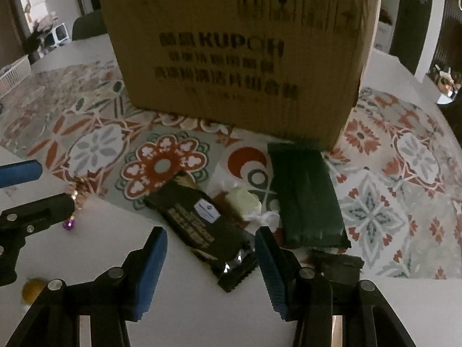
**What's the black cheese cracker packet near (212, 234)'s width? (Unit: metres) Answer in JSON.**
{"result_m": 0.030}

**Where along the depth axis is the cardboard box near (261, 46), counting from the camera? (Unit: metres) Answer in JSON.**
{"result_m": 0.131}

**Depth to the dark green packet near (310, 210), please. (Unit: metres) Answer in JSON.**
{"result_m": 0.138}

